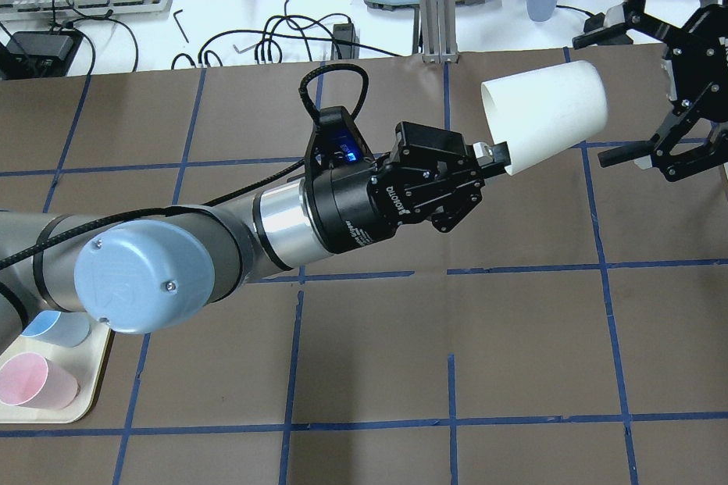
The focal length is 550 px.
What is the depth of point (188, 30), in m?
1.26
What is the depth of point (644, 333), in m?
0.83
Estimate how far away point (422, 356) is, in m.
0.83
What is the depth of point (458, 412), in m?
0.79
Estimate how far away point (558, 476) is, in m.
0.74
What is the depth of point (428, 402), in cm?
79.8
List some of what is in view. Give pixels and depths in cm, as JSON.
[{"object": "aluminium frame post", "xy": [439, 17], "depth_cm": 97.2}, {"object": "blue cup on desk", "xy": [539, 10], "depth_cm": 117.8}]
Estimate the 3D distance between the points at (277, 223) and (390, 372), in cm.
40.9
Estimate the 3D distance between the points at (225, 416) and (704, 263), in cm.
77.2
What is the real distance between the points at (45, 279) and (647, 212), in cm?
82.3
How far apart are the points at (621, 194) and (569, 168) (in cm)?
9.9
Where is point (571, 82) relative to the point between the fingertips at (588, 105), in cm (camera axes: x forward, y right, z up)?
-2.0, -1.8, 1.0
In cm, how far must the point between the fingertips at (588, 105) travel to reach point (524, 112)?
6.0
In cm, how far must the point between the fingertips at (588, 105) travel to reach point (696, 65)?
7.8
